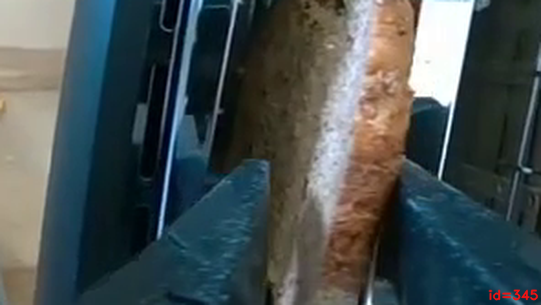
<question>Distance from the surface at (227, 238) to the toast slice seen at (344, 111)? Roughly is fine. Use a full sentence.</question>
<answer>The 3D distance between the toast slice seen at (344, 111) and the surface at (227, 238) comes to 3 cm.</answer>
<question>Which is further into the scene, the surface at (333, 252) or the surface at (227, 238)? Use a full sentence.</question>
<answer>Comparing the surface at (227, 238) and the surface at (333, 252), the more distant object is the surface at (333, 252).</answer>
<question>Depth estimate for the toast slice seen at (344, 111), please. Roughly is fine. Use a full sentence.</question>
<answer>In this image, the depth of the toast slice seen at (344, 111) is roughly 10 cm.</answer>
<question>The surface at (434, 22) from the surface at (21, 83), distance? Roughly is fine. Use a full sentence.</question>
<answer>The estimated distance from the surface at (21, 83) to the surface at (434, 22) is 21 cm.</answer>
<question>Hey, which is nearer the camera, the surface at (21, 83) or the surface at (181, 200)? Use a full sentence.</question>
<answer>Of the surface at (21, 83) and the surface at (181, 200), the one in front from the camera's view is the surface at (181, 200).</answer>
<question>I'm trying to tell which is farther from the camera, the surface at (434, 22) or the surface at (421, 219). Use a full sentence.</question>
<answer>Depth comparison of the surface at (434, 22) and the surface at (421, 219): the farther is the surface at (434, 22).</answer>
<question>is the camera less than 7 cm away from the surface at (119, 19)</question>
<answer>no</answer>
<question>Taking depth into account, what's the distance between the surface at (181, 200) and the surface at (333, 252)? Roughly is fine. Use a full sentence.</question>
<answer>Between the surface at (181, 200) and the surface at (333, 252), the distance is 3 cm.</answer>
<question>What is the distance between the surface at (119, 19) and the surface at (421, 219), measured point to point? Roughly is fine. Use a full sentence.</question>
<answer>The estimated distance from the surface at (421, 219) to the surface at (119, 19) is 6 cm.</answer>
